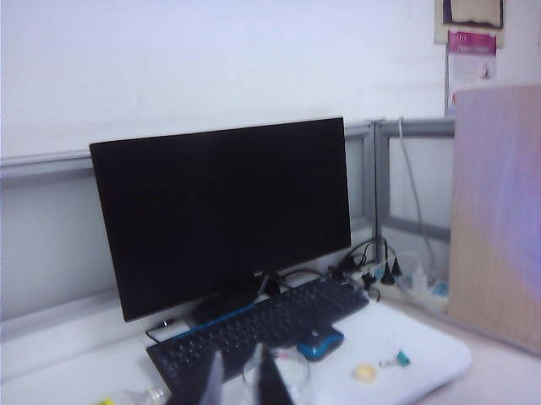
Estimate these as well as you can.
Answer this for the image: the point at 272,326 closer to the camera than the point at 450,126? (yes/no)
yes

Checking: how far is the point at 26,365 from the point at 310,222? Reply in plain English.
I'd say 61.9 cm.

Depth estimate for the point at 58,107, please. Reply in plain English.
About 68.5 cm from the camera.

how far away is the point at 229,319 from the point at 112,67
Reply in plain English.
Around 53.4 cm.

